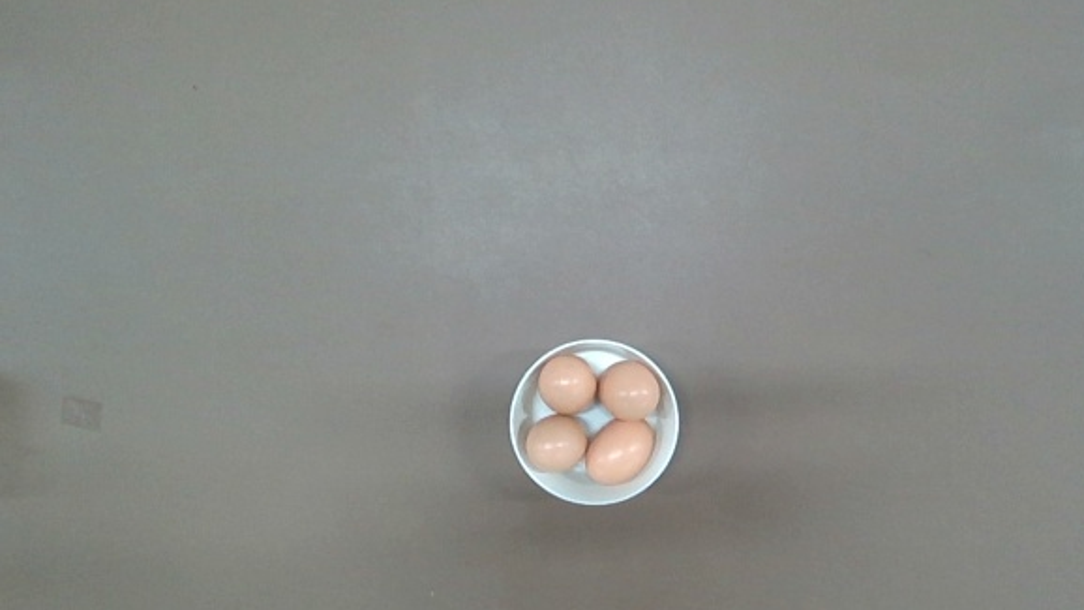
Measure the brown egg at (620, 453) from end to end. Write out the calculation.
True size ≈ 4.4 cm
Opposite edges: (620, 421), (620, 483)
Apparent size = 483 − 421 = 62 px
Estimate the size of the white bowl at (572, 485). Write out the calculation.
True size ≈ 11.9 cm
Opposite edges: (511, 422), (677, 422)
Apparent size = 677 − 511 = 166 px
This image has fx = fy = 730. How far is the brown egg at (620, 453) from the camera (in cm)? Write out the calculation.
Distance from the camera = focal length × true size / apparent size = 730 × 4.4 / 62 = 51.8 cm
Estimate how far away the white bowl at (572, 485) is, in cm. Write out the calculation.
Distance from the camera = focal length × true size / apparent size = 730 × 11.9 / 166 = 52.3 cm
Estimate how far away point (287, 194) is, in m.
0.531
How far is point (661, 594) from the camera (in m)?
0.578
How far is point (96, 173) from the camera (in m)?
0.527
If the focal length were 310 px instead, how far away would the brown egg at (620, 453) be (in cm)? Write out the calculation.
Distance from the camera = focal length × true size / apparent size = 310 × 4.4 / 62 = 22.0 cm
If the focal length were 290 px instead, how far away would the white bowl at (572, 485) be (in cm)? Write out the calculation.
Distance from the camera = focal length × true size / apparent size = 290 × 11.9 / 166 = 20.8 cm
